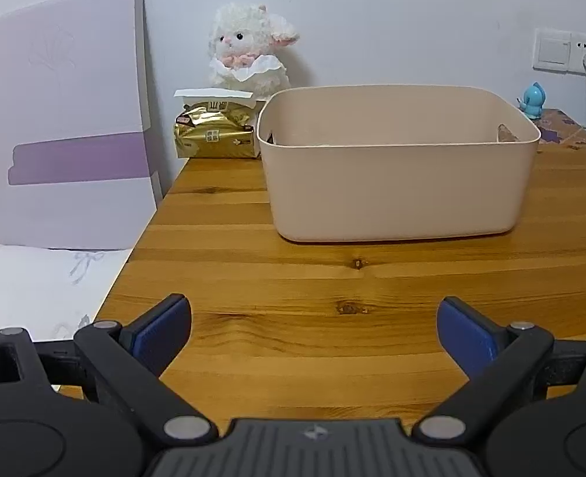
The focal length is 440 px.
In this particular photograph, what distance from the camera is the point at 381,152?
0.372 m

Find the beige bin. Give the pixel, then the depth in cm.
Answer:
(397,160), 37.6 cm

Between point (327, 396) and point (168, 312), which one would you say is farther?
point (327, 396)

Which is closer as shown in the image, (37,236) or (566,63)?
(566,63)

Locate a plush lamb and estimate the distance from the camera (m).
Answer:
[251,55], 0.676 m

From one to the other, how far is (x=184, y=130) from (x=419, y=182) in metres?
0.398

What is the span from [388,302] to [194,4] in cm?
66.2

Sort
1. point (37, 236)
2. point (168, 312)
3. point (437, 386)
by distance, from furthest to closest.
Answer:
point (37, 236) > point (437, 386) > point (168, 312)

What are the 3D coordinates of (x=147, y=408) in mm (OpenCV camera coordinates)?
(-25, 30, 68)

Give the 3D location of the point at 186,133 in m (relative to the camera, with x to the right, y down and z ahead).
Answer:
(-0.164, -0.157, 0.642)

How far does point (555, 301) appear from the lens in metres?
0.351

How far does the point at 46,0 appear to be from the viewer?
685 mm

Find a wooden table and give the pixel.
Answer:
(374, 300)

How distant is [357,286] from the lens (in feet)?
1.316

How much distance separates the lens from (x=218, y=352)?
34.8 cm

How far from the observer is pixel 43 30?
0.697m

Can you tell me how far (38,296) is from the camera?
78.9 cm

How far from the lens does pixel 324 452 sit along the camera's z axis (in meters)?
0.058

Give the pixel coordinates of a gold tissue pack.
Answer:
[214, 128]

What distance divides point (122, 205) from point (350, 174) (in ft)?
1.981

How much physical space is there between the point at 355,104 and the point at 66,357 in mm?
515
